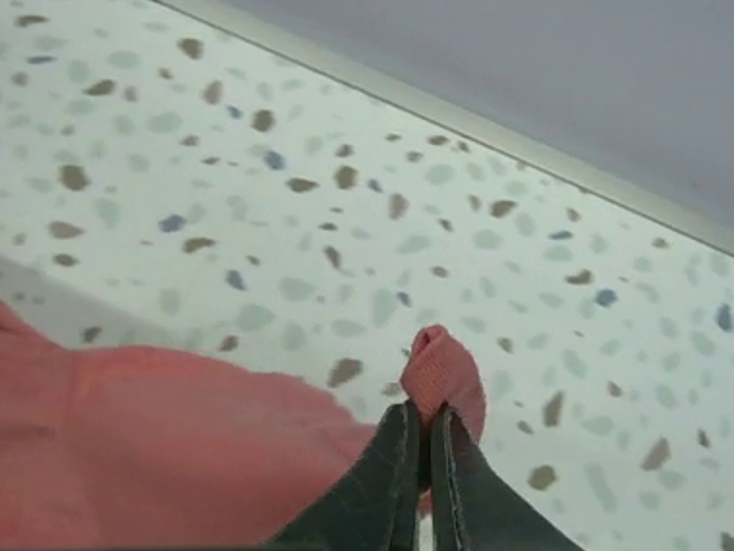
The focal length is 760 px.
Q1. Between pixel 89,78 and pixel 696,78, what's closest to the camera?
A1. pixel 696,78

Q2. Please report the distance between the lens and pixel 617,128. Measure in centimetres. Roughly is fine. Just the number.
A2. 53

Q3. At what distance from the camera does pixel 70,20 appear (centimetres)? Roughly is fine. Just the number.
A3. 57

Q4. Could you estimate how far pixel 568,296 is from the camera (centimetres)? Roughly is fine. Just the number.
A4. 52

Q5. How far away does pixel 240,236 sit from the point where this was shot (centimetres)? Roughly is fine. Just the number.
A5. 51

Q6. How far off is pixel 696,78 from pixel 617,128 (centimetres)? Roughly is fine. Just the number.
A6. 7

Q7. From the camera, how far is pixel 580,364 (centimetres)? Roughly is fine. Just the number.
A7. 50

